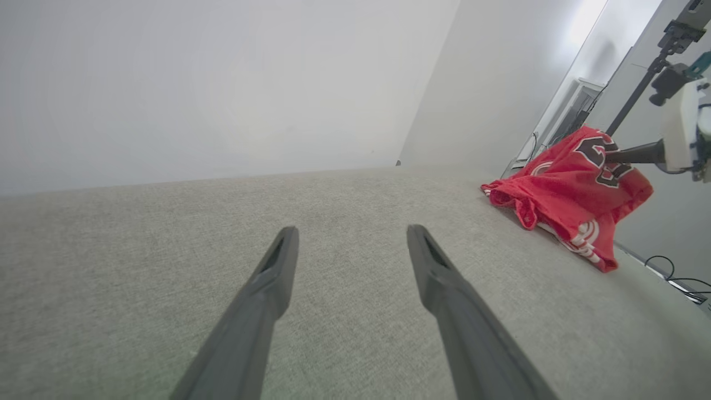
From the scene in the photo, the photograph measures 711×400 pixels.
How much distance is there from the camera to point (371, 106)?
59.4 cm

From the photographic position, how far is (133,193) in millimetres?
213

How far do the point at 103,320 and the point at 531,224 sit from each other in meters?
0.40

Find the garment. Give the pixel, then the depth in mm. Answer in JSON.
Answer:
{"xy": [561, 195], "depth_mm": 384}

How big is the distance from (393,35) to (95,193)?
520 mm

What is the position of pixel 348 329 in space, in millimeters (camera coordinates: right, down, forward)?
(-4, 78, 157)

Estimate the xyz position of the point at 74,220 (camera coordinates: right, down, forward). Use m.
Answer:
(-0.191, 0.019, 0.179)

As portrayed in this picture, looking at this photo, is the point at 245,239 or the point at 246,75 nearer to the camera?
the point at 245,239

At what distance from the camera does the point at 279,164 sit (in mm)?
525

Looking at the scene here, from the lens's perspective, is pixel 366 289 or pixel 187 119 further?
pixel 187 119

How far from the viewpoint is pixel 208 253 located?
0.592 ft

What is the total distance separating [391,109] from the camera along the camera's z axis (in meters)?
0.64

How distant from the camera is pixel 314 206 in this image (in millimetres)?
247

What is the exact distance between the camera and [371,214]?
0.26 meters

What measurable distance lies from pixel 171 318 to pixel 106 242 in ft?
0.25

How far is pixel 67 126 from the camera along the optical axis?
30.6 centimetres

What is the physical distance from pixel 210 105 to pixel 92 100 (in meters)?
0.13

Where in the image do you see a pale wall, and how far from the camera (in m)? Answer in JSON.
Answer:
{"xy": [222, 83], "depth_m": 0.388}

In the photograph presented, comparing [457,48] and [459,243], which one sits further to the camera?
[457,48]
